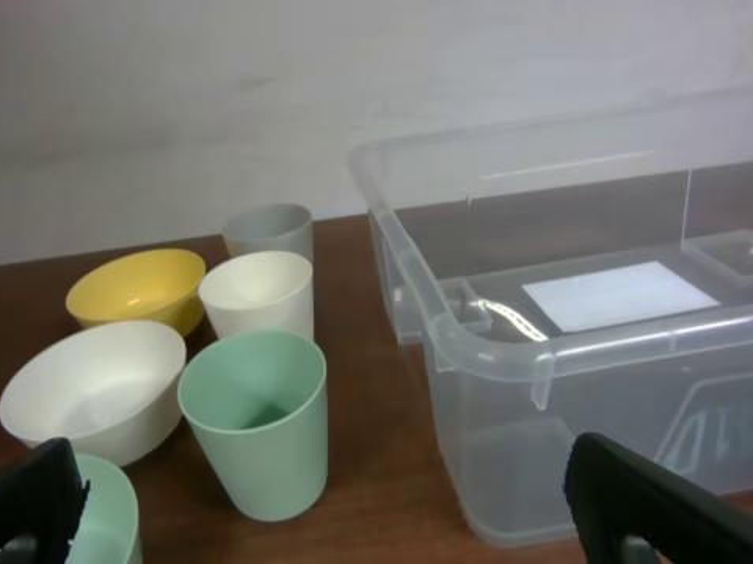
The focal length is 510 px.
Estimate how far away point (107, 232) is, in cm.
61.0
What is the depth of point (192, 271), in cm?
46.9
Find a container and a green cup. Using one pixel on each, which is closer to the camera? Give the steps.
Container: at (601, 242), depth: about 45.2 cm
Green cup: at (253, 394), depth: about 29.6 cm
Comparison: 29.6 < 45.2
Answer: green cup
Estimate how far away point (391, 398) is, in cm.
33.7
